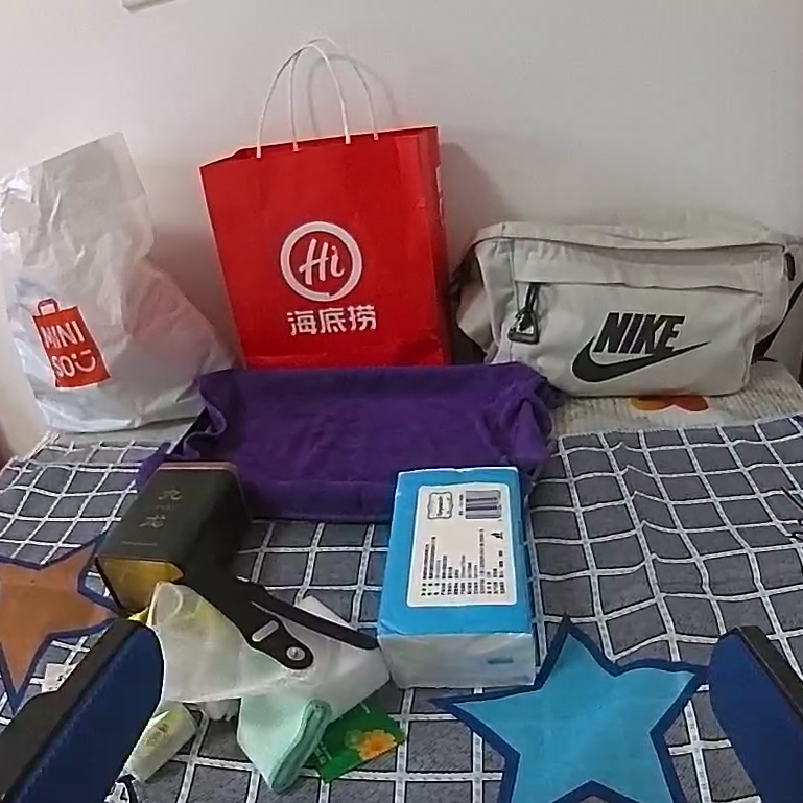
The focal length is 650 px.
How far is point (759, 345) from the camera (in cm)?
68.9
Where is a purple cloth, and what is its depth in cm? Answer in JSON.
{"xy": [316, 441], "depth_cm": 62.5}
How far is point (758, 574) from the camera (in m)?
0.42
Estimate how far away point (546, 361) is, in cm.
64.7
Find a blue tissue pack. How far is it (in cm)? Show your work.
Location: (455, 606)
Edges: (384, 580), (529, 576)
Apparent span = √((529 − 384)² + (580 − 576)²) = 145 px
Physical span ≈ 8.8 cm
Depth = focal length × physical span / apparent span = 650 × 8.8 / 145 = 39.4 cm
